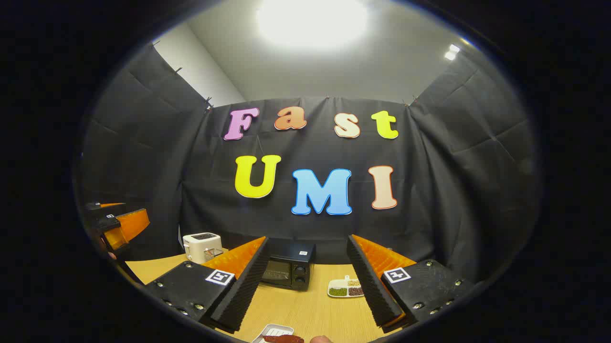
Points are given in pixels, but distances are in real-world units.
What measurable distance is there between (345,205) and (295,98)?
1.021 metres

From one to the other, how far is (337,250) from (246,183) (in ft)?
2.322

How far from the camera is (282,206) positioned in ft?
2.809

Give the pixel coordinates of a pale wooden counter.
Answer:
(305, 309)

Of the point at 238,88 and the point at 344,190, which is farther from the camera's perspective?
the point at 238,88

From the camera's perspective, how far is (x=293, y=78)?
6.259 feet

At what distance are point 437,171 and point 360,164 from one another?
55.0 centimetres

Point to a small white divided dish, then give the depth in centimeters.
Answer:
(346, 288), 41.7 centimeters

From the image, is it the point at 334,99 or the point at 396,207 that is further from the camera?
the point at 334,99

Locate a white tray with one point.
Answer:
(273, 333)

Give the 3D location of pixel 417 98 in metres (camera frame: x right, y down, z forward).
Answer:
(0.973, -0.769, 0.928)

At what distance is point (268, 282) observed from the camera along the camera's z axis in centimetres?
45.4

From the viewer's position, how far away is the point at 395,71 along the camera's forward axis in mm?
1073

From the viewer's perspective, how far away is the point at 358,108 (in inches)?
41.89

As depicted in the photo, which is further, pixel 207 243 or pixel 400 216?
pixel 400 216

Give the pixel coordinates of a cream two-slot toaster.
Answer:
(202, 246)

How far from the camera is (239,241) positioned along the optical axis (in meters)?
0.815

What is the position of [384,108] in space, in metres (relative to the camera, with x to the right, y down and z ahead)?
(0.641, -0.628, 1.059)

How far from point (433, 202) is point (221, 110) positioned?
1.834 metres

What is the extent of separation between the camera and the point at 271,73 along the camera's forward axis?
1.844 m

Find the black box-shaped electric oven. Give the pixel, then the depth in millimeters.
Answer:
[288, 270], 447 millimeters

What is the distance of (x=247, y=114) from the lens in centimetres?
108.2
